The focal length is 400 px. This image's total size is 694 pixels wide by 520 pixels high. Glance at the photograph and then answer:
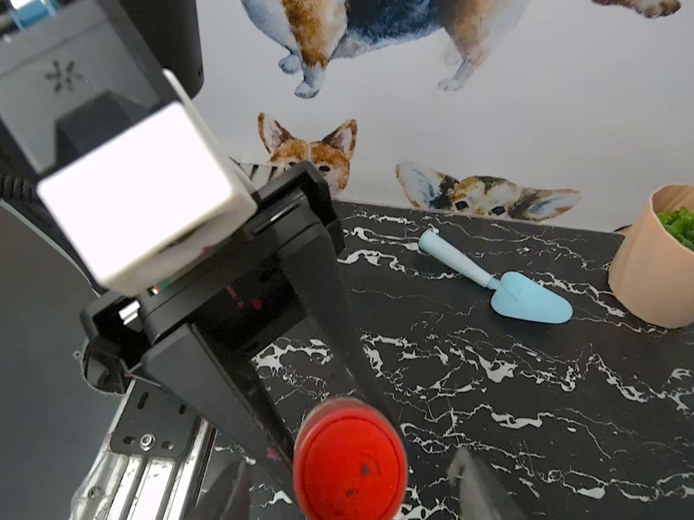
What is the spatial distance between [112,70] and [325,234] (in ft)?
0.284

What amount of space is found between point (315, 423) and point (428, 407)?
335mm

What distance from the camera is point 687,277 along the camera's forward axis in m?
0.419

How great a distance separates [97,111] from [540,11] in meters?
0.511

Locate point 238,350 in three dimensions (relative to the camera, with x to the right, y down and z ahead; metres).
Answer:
(-0.047, 0.037, 0.178)

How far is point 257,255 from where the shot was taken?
0.147 metres

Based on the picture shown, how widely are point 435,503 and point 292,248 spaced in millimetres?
319

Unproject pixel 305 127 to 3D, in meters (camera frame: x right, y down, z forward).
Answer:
(-0.060, -0.180, 0.585)

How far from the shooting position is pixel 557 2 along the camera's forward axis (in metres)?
0.432

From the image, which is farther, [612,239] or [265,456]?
[612,239]

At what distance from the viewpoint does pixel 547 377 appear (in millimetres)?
445

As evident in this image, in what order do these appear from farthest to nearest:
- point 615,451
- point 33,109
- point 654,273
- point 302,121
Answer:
point 302,121, point 654,273, point 615,451, point 33,109

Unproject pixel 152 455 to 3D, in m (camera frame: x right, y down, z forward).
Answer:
(-0.174, 0.163, 0.369)

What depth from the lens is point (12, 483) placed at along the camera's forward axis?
0.355 m

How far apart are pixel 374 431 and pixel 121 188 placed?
0.276 ft

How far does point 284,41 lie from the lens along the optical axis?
49.9 cm

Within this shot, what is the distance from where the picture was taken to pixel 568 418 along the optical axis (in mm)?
419

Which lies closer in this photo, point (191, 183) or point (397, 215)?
point (191, 183)

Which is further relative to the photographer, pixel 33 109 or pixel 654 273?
pixel 654 273

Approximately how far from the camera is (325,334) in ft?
0.471

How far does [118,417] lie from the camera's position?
1.266ft

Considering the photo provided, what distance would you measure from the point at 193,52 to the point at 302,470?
0.484 ft

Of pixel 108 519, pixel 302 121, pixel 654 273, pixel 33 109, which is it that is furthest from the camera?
pixel 302 121
